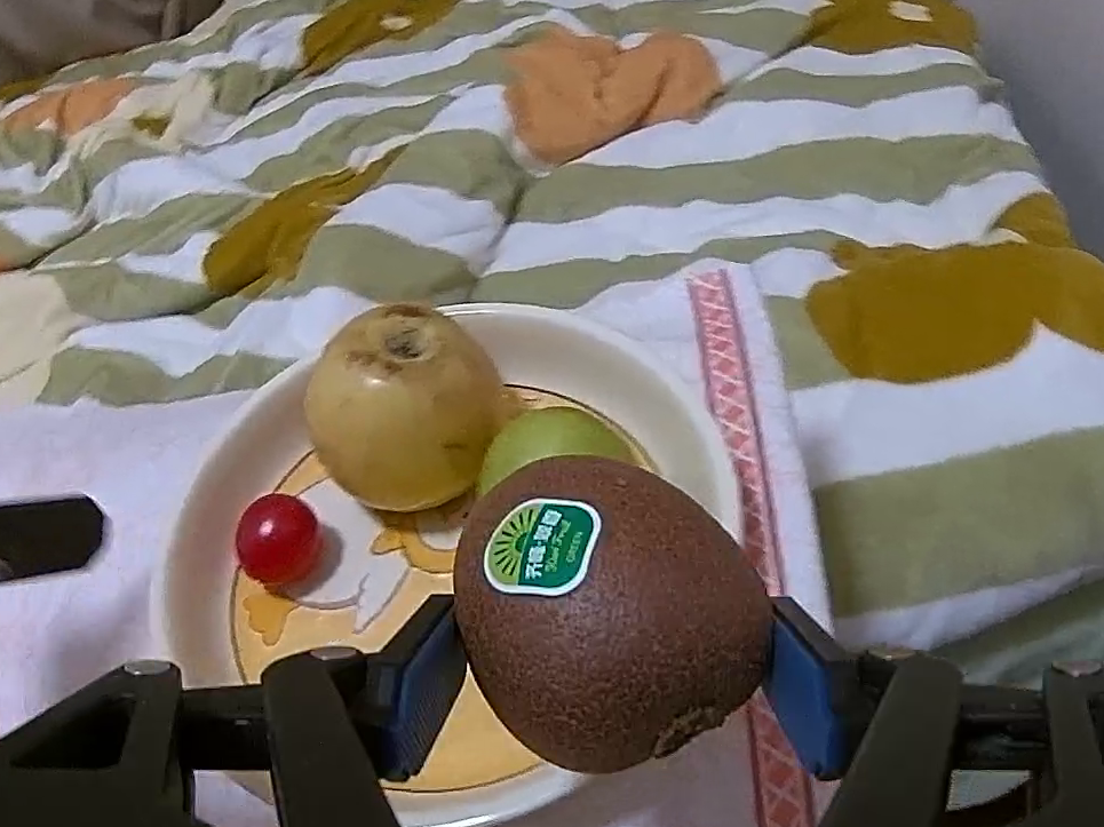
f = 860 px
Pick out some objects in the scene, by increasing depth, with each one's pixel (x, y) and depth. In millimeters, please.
1. green fruit: [534, 435]; 259 mm
2. red cherry tomato: [278, 537]; 278 mm

